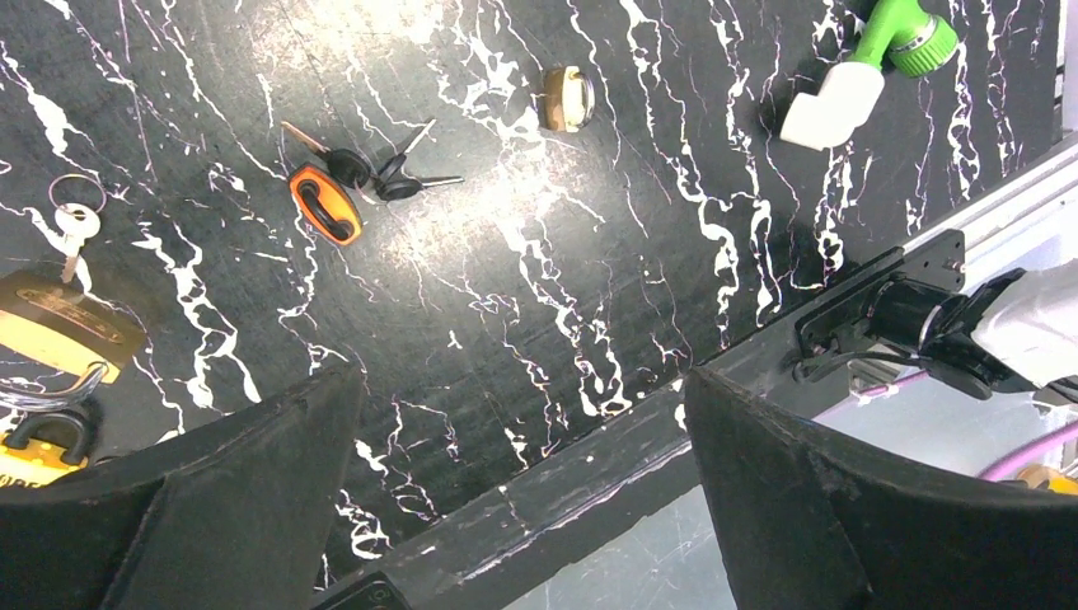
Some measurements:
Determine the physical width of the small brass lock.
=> I'd estimate 1.2 in.
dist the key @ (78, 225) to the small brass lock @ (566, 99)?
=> Estimated: 10.7 in.
